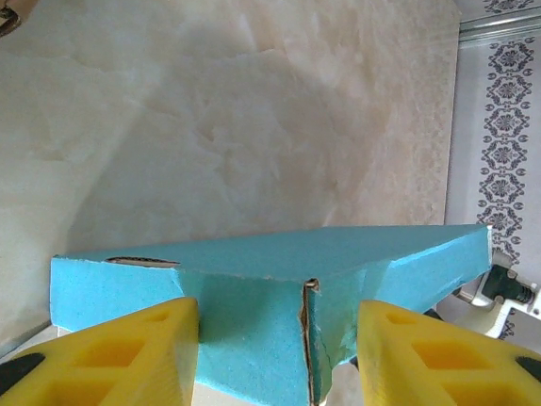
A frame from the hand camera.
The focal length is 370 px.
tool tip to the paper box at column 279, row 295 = 1.4 cm
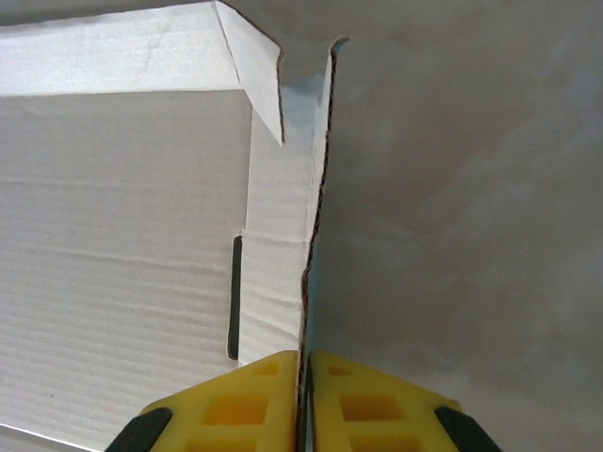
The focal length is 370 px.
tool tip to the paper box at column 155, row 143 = 9.8 cm
